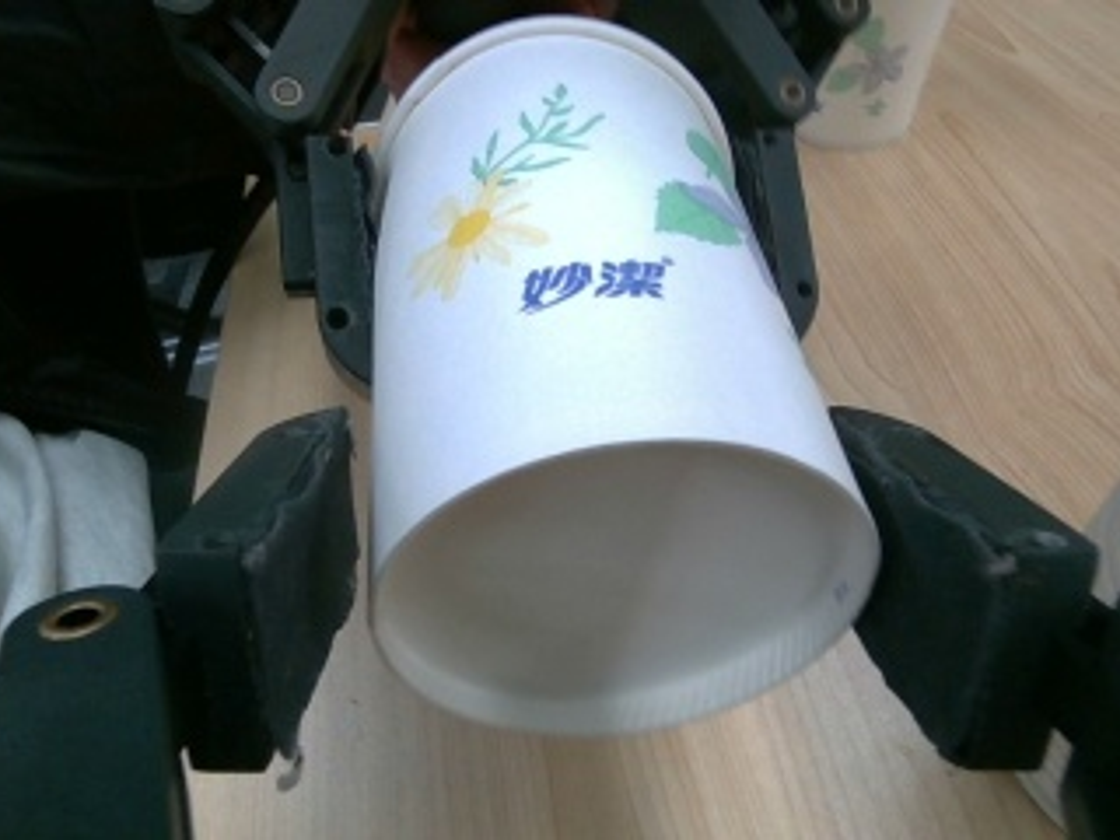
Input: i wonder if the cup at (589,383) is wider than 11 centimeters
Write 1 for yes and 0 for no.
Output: 0
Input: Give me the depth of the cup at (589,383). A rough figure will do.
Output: 3 inches or so.
